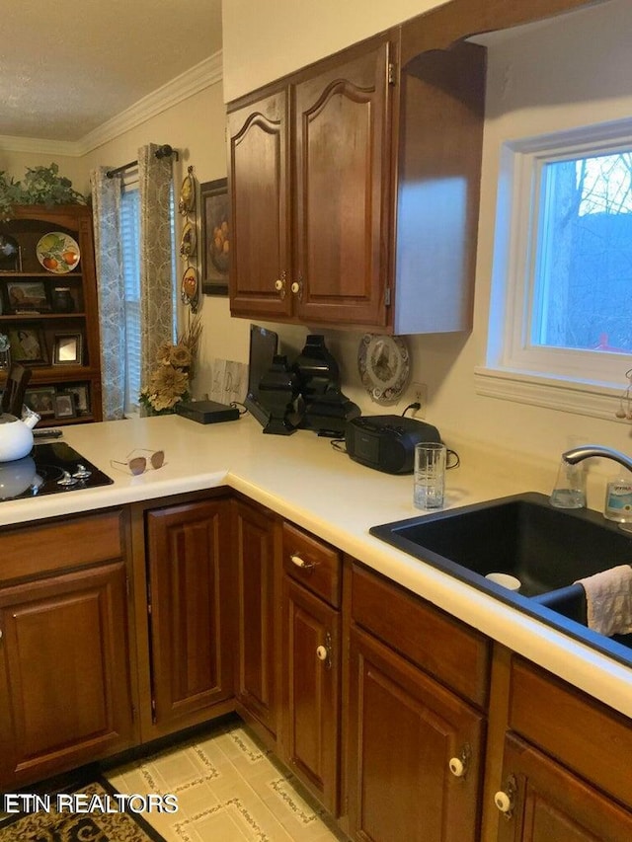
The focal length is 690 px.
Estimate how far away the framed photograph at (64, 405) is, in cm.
470.7
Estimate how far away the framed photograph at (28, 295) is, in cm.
467.6
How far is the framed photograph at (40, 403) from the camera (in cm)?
461.7
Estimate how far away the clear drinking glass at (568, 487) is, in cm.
164.9
